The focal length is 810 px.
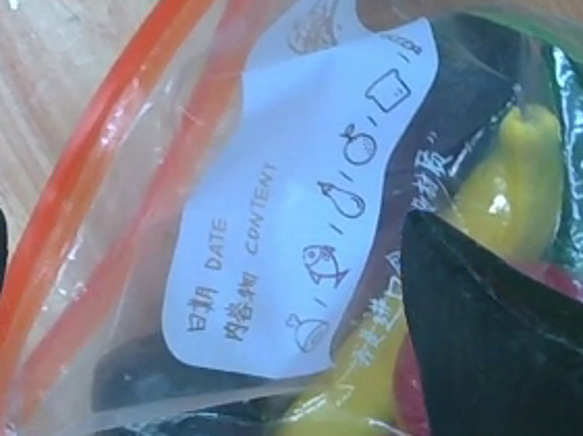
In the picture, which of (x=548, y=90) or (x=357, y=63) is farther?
(x=548, y=90)

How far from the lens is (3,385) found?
0.676 ft

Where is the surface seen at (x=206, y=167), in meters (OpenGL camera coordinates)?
(-0.021, 0.013, -0.197)

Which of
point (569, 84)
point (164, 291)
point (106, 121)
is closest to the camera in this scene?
point (106, 121)

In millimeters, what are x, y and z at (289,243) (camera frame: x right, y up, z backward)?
(-1, -6, -212)

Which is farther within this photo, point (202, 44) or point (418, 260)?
point (202, 44)

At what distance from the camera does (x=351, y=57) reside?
8.17 inches

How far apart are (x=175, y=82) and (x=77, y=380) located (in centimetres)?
8.2

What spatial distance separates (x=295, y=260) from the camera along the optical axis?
0.695ft

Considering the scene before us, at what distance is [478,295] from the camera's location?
4.27 inches

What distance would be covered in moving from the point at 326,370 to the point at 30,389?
0.078 meters

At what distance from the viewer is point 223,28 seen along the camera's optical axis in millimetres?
192

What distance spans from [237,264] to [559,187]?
93mm

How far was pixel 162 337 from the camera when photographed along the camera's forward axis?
204mm

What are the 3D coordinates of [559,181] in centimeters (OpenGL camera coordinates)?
(7.4, 1.1, -23.0)

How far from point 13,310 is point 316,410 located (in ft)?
0.321

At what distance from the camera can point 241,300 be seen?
0.683 feet

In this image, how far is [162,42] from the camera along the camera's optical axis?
0.593 feet

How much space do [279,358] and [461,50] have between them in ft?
0.314

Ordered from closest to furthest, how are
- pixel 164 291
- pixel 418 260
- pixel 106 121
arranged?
1. pixel 418 260
2. pixel 106 121
3. pixel 164 291

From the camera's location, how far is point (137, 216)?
19.1 cm

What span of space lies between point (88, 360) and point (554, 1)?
0.738ft
